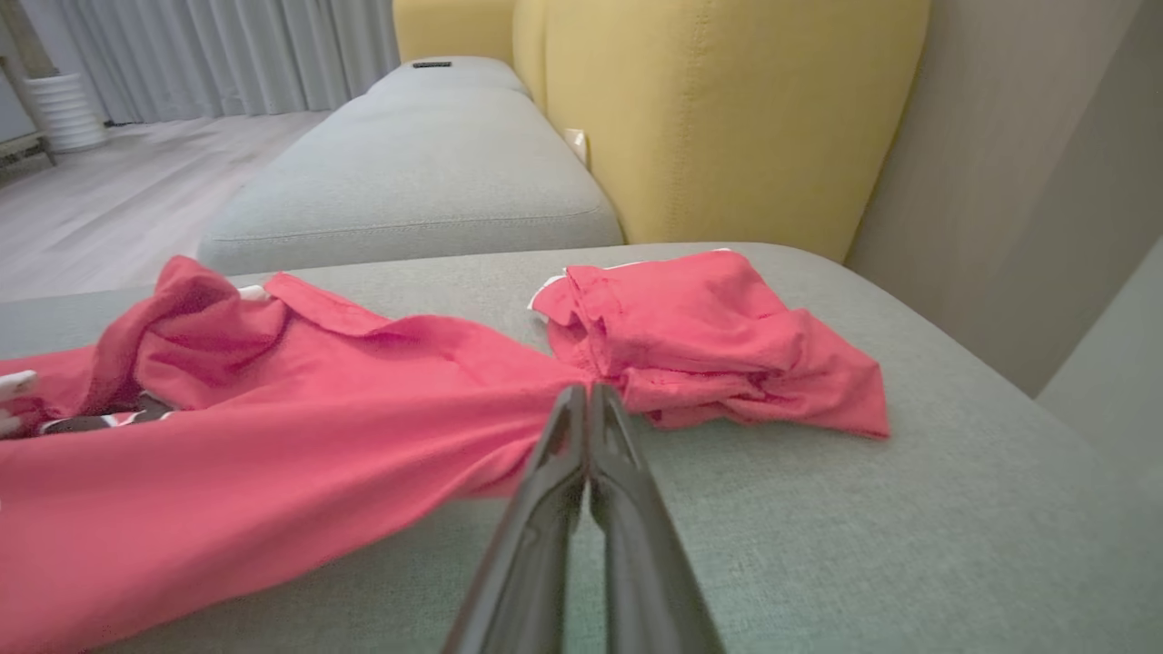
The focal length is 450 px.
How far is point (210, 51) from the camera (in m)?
2.72
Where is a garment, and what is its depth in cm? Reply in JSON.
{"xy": [352, 416], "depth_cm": 15.1}
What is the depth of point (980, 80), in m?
0.45
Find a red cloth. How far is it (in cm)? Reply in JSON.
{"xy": [676, 325], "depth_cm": 20.8}
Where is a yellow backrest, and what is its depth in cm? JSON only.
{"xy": [732, 96], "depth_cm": 48.2}
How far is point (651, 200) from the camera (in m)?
0.59
